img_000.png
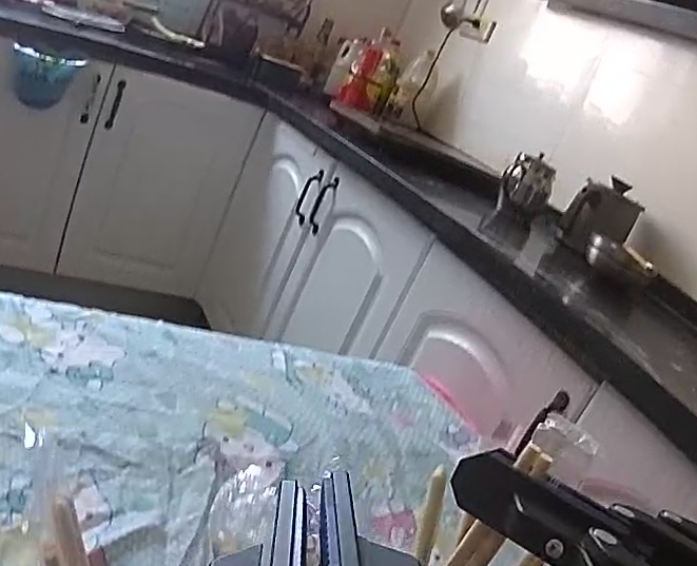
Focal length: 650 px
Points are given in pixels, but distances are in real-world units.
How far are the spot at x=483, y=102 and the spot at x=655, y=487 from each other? 1.42 metres
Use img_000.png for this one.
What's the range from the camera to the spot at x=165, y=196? 1.65 metres
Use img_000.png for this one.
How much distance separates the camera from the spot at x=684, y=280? 1.19 metres
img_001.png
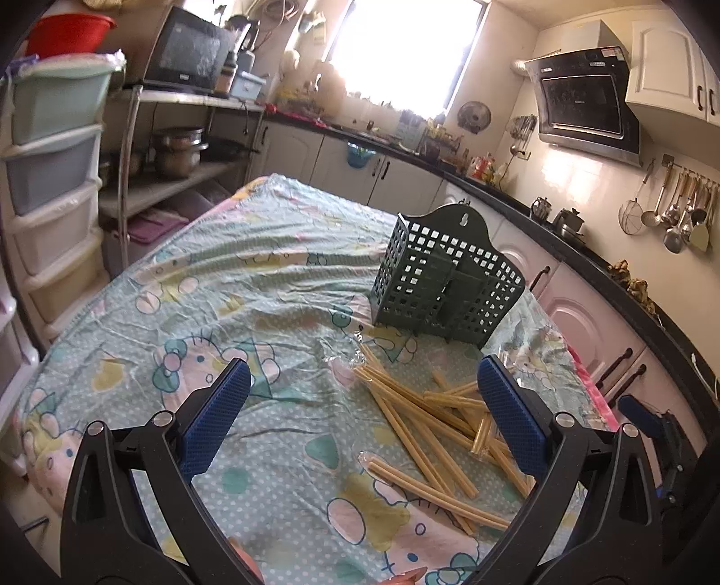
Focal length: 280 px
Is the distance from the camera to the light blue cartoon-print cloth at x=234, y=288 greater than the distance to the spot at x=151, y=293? Yes
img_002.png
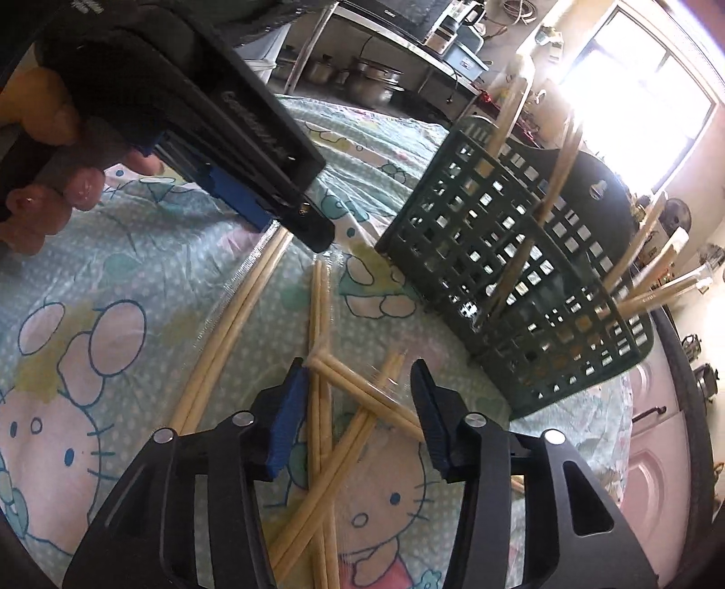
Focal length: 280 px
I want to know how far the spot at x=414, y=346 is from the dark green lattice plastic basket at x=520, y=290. 0.07 metres
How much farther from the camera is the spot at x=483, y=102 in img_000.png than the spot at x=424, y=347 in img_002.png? 1.65 metres
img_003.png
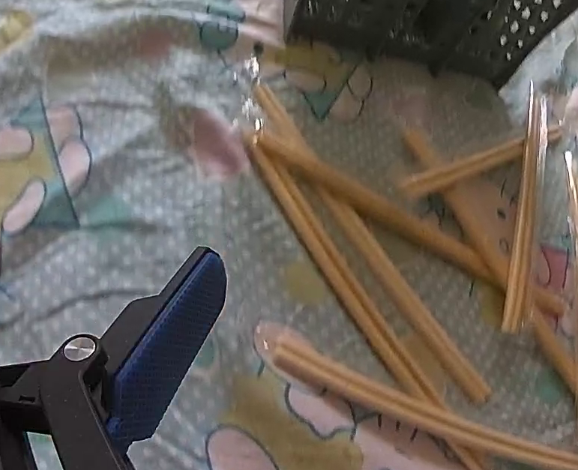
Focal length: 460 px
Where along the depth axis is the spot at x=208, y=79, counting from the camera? 0.23 metres
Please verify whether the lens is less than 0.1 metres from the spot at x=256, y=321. No
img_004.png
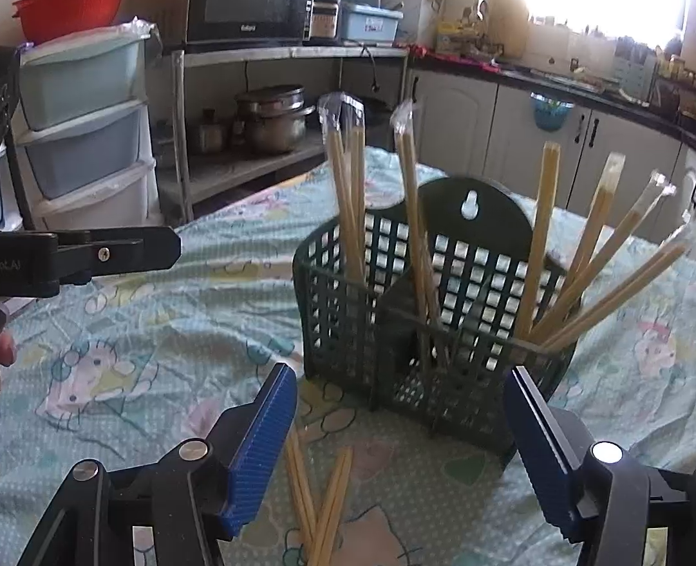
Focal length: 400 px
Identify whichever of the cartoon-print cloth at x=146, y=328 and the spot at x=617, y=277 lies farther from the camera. The spot at x=617, y=277
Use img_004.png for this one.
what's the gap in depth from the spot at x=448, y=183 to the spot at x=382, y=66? 1.38 metres
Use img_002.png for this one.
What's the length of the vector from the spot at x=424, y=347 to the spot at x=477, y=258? 0.06 metres
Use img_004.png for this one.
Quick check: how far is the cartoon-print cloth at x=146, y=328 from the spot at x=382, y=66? 1.69 metres
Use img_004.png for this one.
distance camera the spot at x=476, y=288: 0.27 metres
